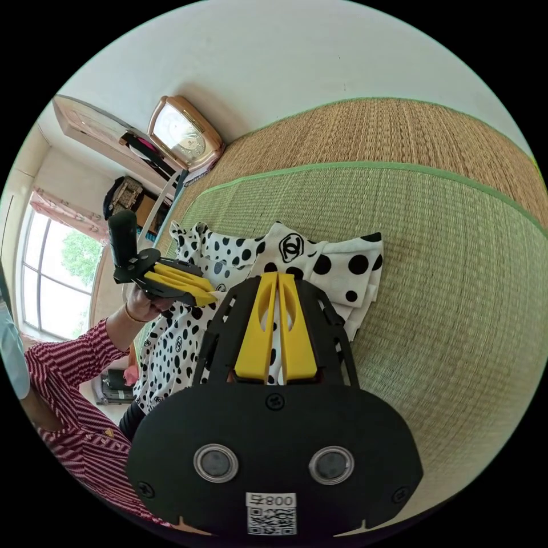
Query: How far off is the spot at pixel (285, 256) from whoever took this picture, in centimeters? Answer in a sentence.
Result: The camera sees the spot at pixel (285, 256) at a depth of 19.3 cm.
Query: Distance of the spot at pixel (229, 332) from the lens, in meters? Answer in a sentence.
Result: In this image, the depth of the spot at pixel (229, 332) is roughly 0.075 m.
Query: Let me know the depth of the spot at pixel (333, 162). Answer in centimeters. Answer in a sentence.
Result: From where the picture was taken, the spot at pixel (333, 162) is about 20.7 cm away.
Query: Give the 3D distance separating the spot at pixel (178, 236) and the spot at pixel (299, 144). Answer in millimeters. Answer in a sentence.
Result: The vector from the spot at pixel (178, 236) to the spot at pixel (299, 144) has a length of 380 mm.
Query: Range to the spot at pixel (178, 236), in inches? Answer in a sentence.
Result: From where the picture was taken, the spot at pixel (178, 236) is about 15.4 in away.
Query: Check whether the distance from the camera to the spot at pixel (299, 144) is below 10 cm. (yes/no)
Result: No
